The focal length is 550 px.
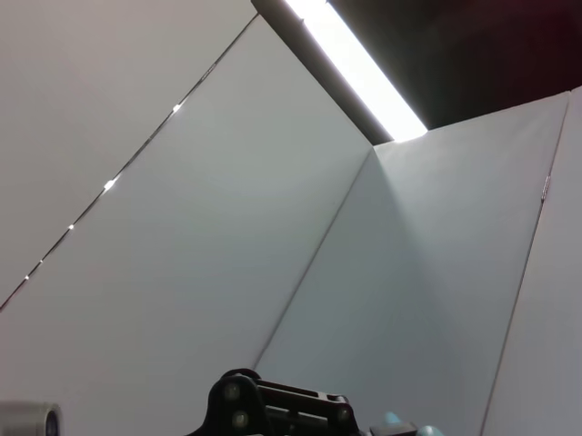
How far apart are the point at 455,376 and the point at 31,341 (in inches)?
21.32

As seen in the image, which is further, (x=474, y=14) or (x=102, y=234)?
(x=474, y=14)

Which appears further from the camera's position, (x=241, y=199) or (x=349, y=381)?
(x=241, y=199)

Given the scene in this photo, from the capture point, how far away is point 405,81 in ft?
11.406

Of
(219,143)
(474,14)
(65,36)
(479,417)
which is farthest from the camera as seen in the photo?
(474,14)

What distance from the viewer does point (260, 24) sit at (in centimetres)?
107.5

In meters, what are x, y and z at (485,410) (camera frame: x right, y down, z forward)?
(0.201, 0.204, 0.594)

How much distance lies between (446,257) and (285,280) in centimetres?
31.3

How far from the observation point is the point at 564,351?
57.5cm

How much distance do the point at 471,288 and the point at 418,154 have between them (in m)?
0.395

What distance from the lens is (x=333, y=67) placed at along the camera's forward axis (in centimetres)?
359.5

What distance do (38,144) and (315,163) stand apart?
508 mm

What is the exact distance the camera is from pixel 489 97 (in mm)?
3212

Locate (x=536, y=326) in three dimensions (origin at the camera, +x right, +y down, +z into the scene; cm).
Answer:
(26.7, 12.0, 62.0)

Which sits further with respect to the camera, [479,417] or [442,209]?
[442,209]

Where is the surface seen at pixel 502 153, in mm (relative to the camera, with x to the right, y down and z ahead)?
(325, -104, 878)

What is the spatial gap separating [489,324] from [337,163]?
1.791 feet

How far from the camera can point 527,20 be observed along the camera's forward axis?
9.184ft

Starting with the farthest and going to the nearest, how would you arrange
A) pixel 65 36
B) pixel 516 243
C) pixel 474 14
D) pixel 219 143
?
pixel 474 14
pixel 219 143
pixel 65 36
pixel 516 243

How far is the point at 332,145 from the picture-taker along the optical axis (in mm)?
1134

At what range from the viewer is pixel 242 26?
3.429 feet

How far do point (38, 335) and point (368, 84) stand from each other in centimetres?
307.4

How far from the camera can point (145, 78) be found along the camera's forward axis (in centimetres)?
90.4
